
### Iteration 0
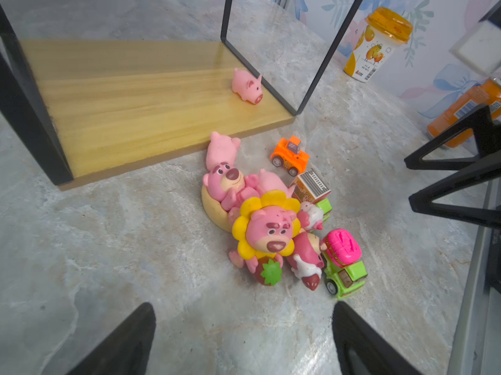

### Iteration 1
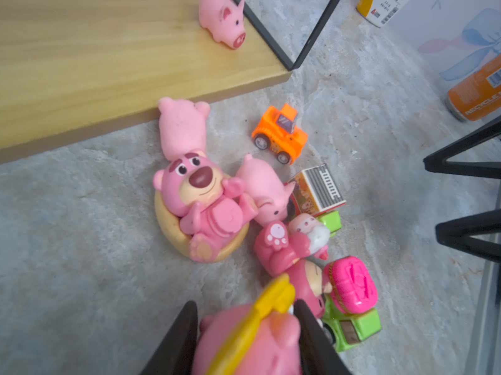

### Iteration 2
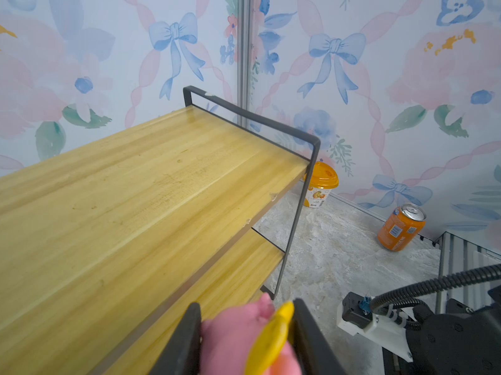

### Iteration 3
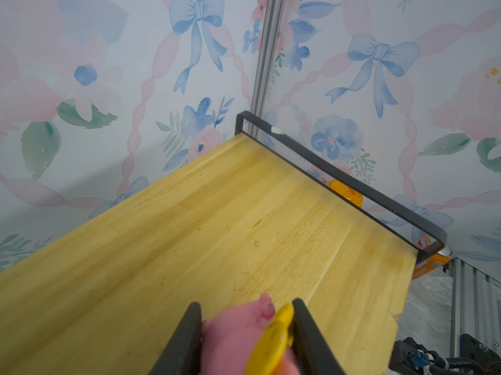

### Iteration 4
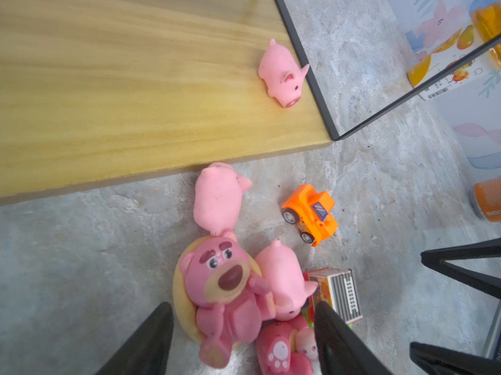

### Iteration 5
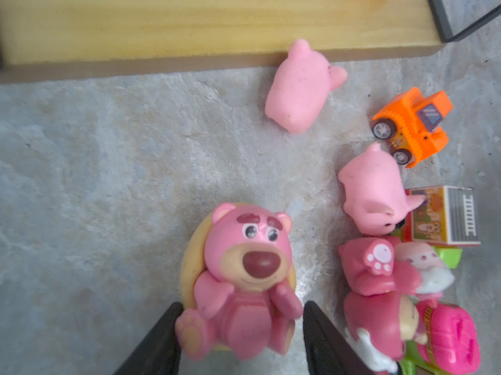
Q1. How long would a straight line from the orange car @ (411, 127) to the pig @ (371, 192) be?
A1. 5.6 cm.

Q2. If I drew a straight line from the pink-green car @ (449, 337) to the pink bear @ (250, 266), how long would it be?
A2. 11.1 cm.

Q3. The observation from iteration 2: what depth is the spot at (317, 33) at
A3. 57.3 cm.

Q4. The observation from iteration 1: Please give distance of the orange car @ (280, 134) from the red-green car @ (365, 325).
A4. 13.1 cm.

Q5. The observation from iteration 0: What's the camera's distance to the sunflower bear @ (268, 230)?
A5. 15.0 cm.

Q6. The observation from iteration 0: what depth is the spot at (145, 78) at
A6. 25.9 cm.

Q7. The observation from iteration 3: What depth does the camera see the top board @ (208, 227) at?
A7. 16.0 cm.

